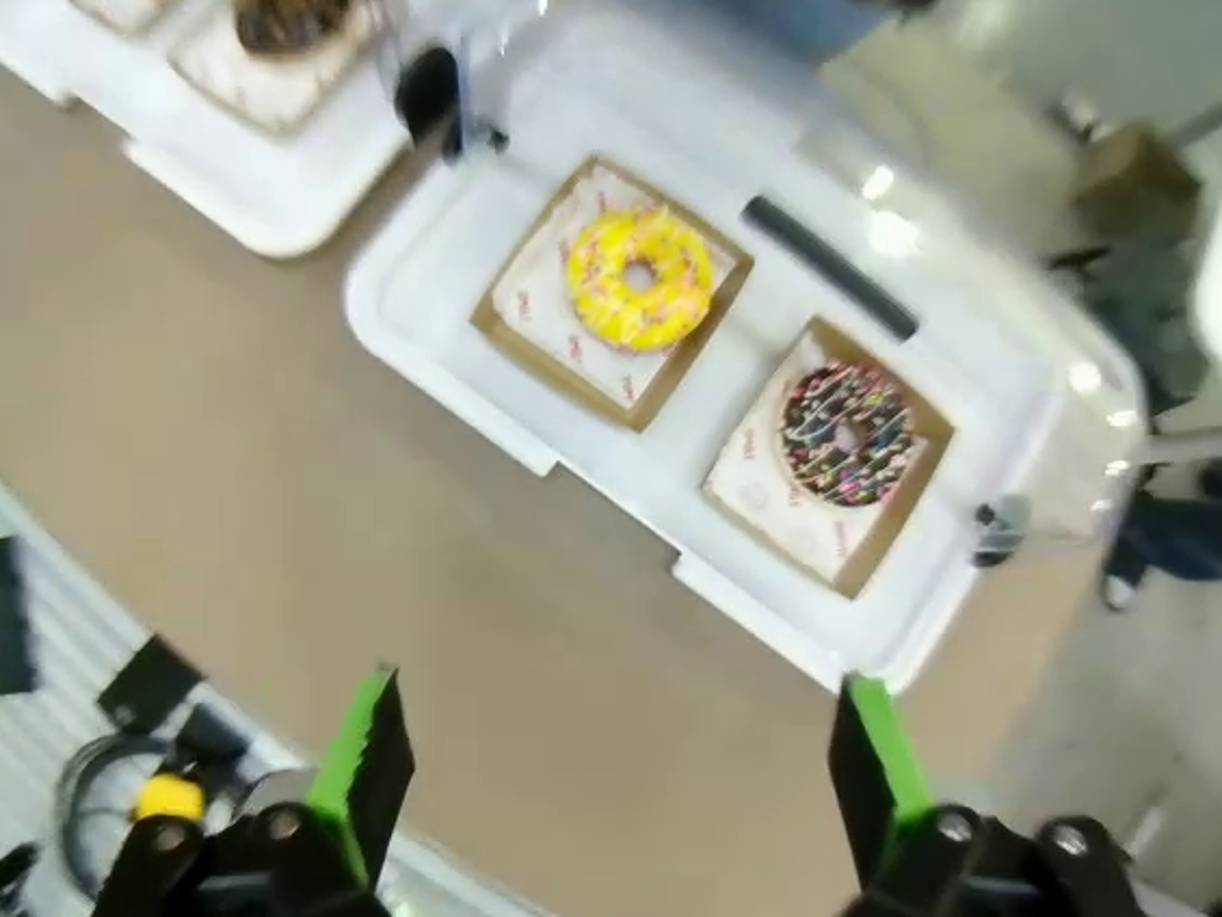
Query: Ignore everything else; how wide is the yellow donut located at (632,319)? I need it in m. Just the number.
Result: 0.092
